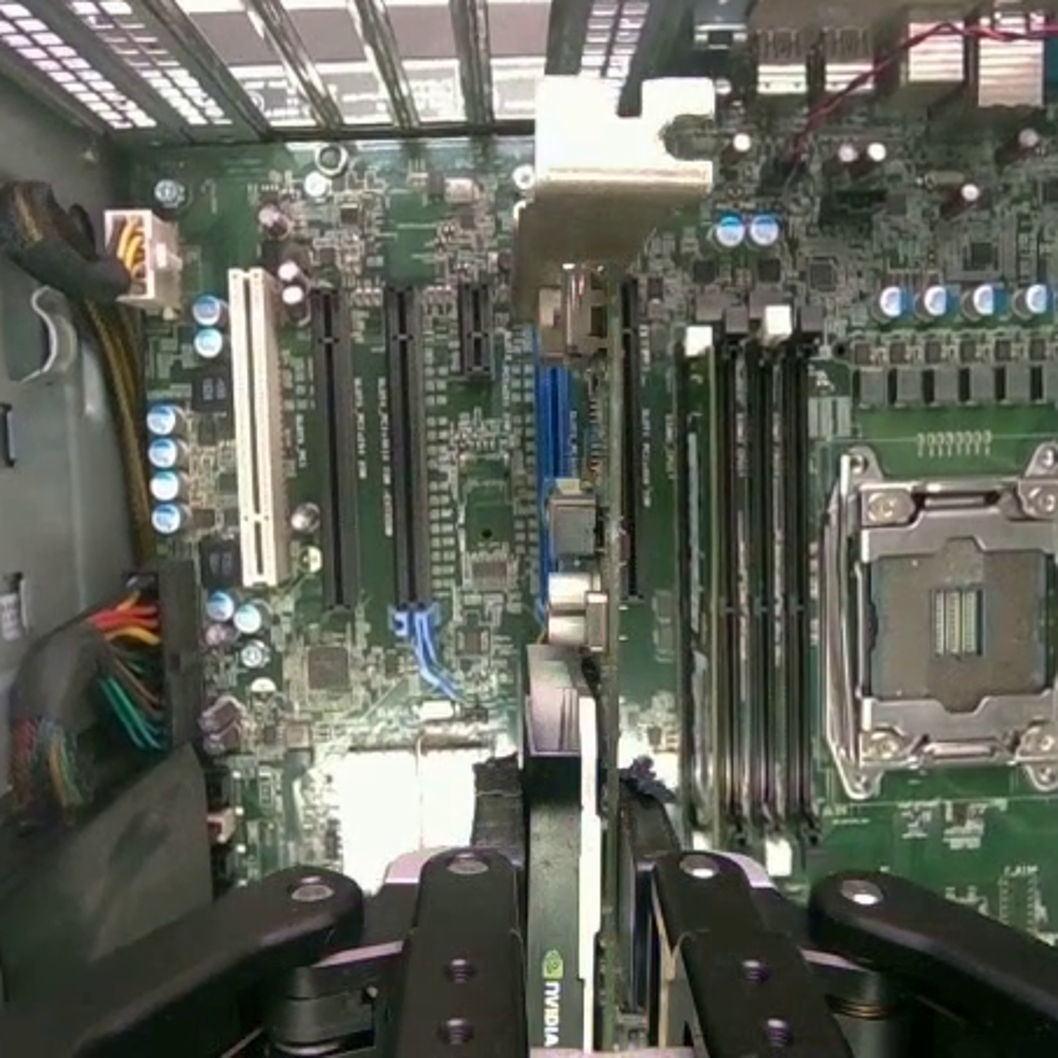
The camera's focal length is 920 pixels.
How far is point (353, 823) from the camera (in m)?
0.27
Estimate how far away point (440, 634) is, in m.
0.27
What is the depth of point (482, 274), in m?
0.26
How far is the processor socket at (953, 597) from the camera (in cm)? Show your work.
Physical span ≈ 8.3 cm
Edges: (951, 479), (958, 764)
Span in the image = √((958 − 951)² + (764 − 479)²) = 285 px
Depth = focal length × physical span ÷ span in the image = 920 × 8.3 ÷ 285 = 26.8 cm
